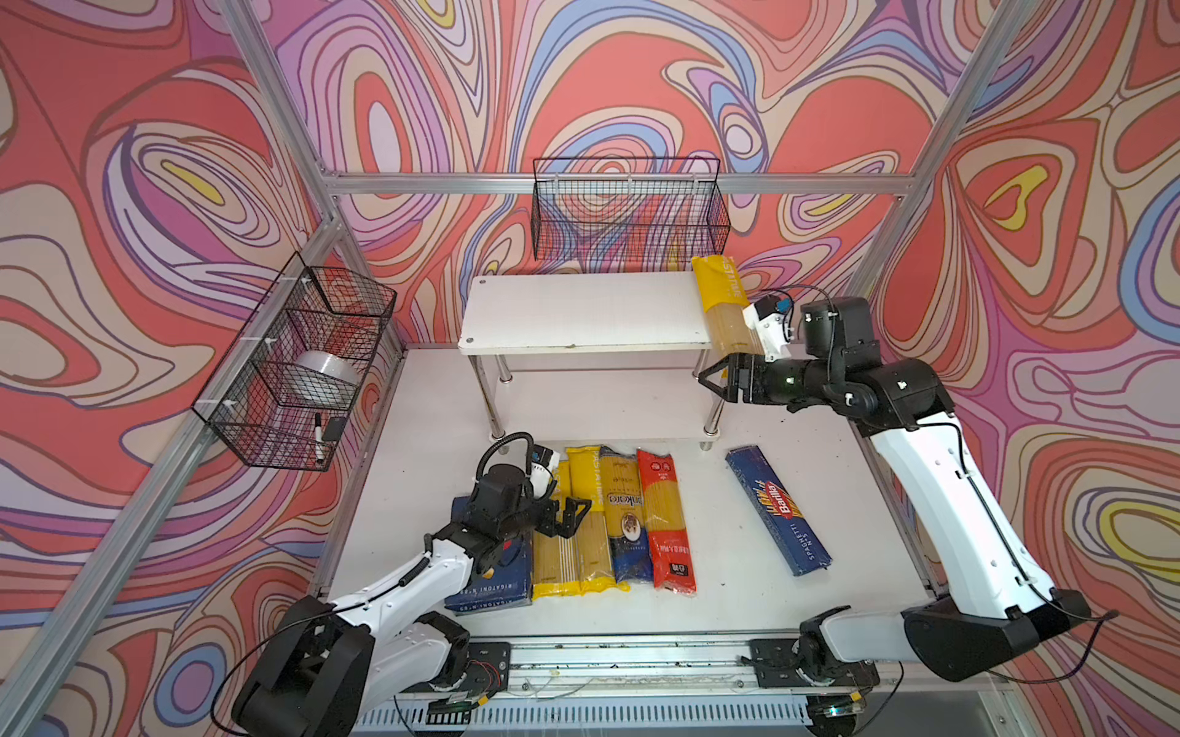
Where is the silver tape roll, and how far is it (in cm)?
(325, 366), 74.8 cm
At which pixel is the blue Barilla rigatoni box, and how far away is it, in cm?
(507, 581), 77.3 cm
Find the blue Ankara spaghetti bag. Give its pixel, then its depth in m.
(627, 502), 0.913 m
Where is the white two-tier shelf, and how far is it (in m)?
(646, 312), 0.802 m
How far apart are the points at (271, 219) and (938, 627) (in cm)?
109.8
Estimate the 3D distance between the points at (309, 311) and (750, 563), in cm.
91.4
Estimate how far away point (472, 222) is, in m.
1.01
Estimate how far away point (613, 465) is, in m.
0.96
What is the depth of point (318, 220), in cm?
92.9
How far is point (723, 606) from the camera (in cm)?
82.2
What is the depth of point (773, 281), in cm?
114.3
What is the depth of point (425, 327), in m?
1.23
